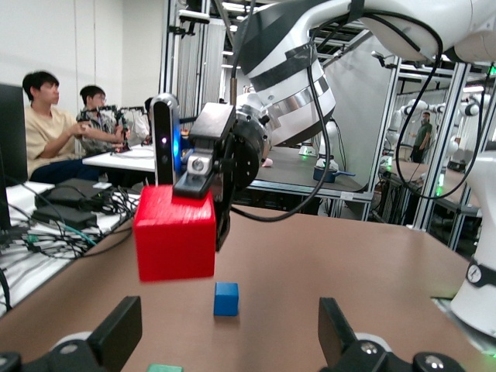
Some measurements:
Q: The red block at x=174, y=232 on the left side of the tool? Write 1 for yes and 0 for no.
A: 1
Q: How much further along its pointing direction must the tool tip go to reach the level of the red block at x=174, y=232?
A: 8.8 centimetres
